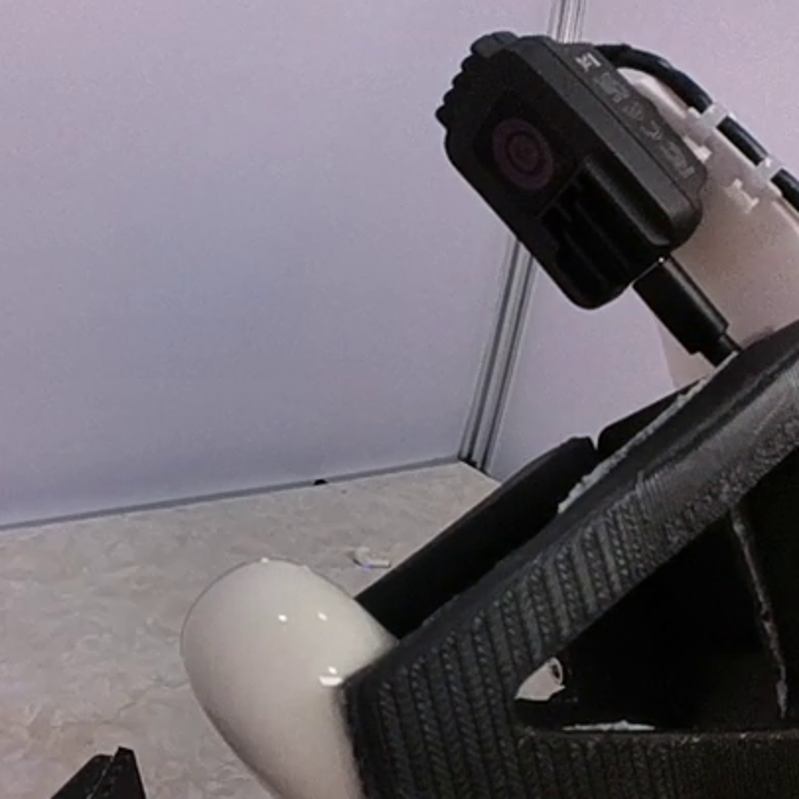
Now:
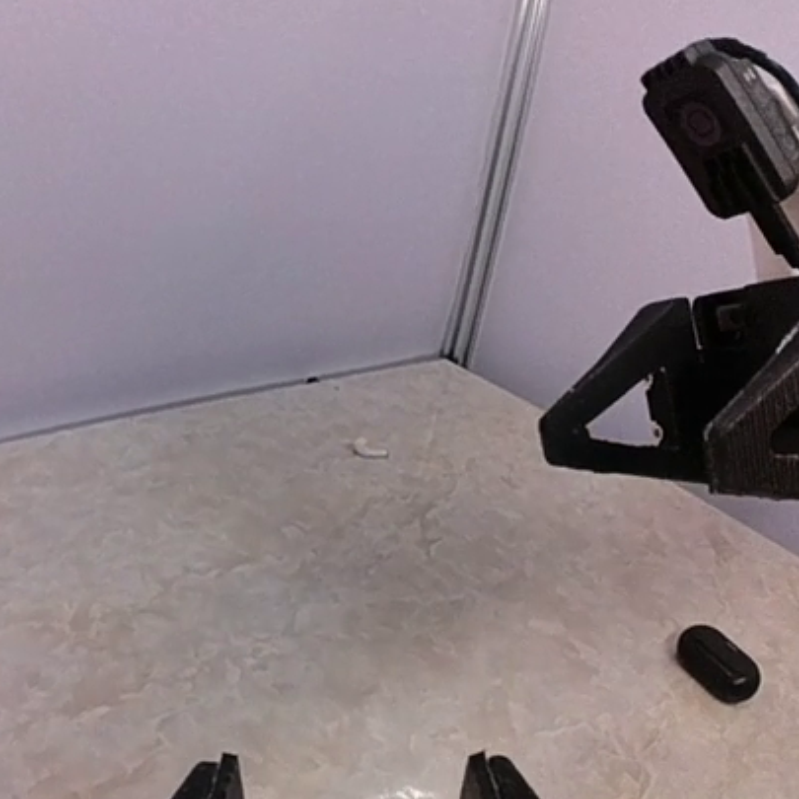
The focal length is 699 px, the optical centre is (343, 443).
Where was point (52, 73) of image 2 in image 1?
[50, 154]
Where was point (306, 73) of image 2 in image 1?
[317, 162]
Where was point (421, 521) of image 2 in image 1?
hidden
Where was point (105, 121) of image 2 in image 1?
[104, 205]
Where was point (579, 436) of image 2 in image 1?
moved
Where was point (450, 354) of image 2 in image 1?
[468, 457]
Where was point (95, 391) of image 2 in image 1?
[89, 485]
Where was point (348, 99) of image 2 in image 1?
[361, 190]
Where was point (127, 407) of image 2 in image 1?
[123, 503]
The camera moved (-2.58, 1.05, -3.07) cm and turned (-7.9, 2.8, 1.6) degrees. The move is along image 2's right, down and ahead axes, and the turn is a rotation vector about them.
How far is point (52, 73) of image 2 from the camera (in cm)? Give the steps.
In image 1: (50, 154)
Lens distortion: too large to triangulate
Depth: about 44.2 cm
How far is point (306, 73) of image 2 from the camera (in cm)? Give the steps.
In image 1: (317, 162)
Lens distortion: too large to triangulate
Depth: about 59.1 cm
